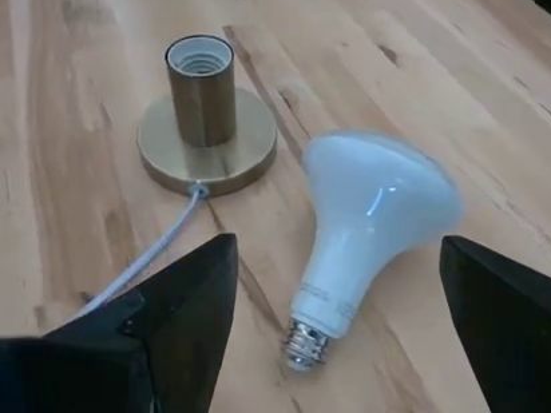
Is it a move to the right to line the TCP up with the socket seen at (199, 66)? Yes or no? no
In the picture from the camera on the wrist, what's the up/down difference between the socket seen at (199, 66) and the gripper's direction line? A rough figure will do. 27 millimetres up
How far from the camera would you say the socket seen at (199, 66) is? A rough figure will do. 252 millimetres
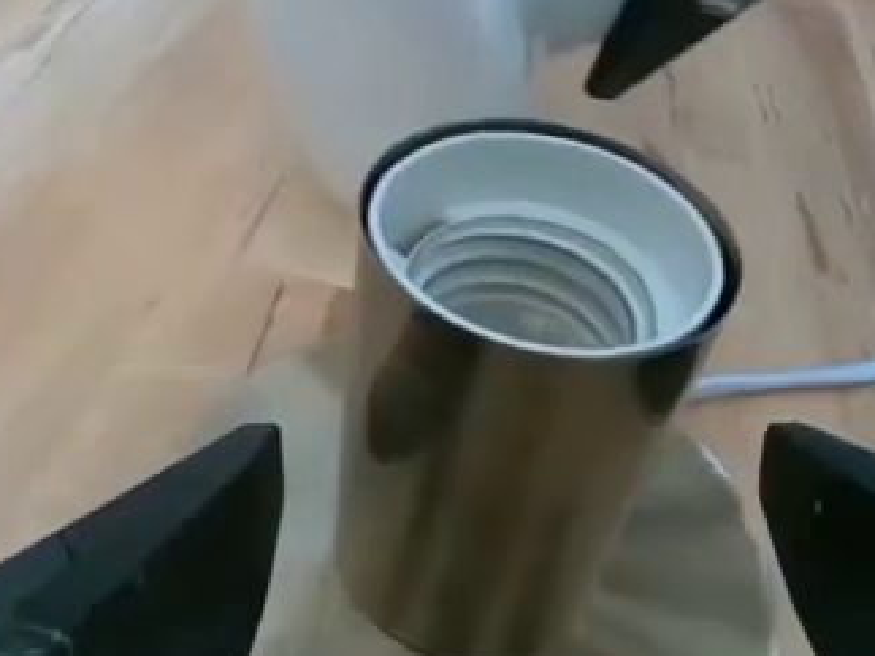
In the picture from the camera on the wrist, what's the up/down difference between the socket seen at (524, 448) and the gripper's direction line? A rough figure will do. 6 millimetres up
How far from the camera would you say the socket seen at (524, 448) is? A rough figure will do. 103 millimetres
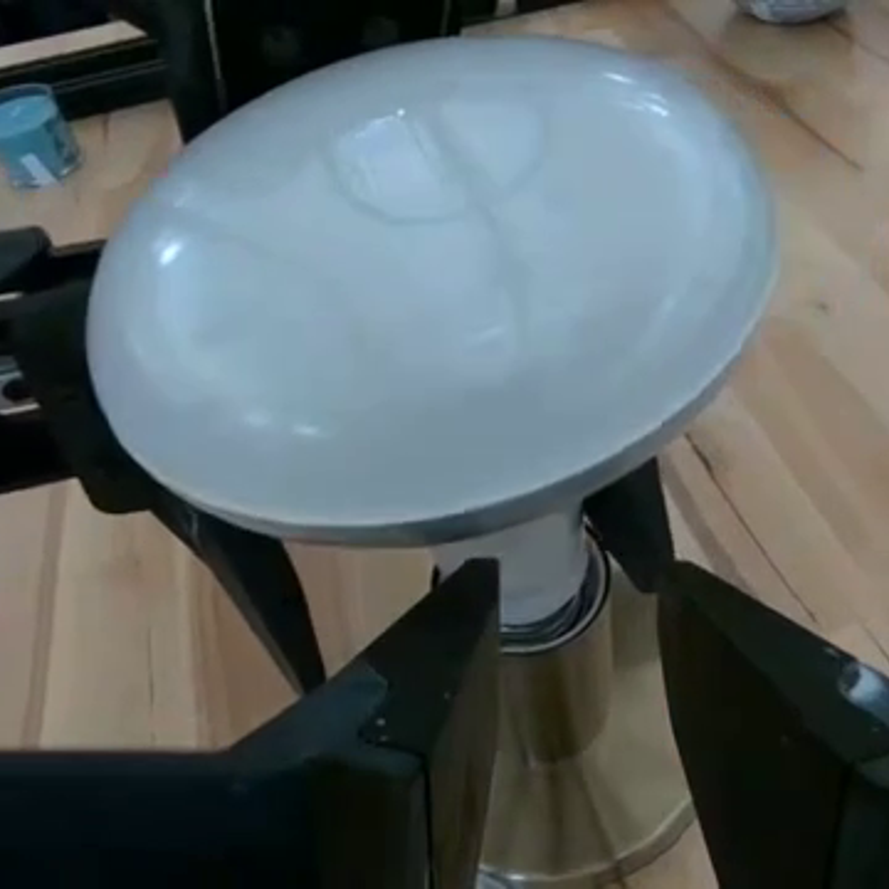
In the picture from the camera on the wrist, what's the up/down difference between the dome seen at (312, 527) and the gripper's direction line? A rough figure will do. 14 millimetres up
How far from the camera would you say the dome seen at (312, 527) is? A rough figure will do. 96 millimetres
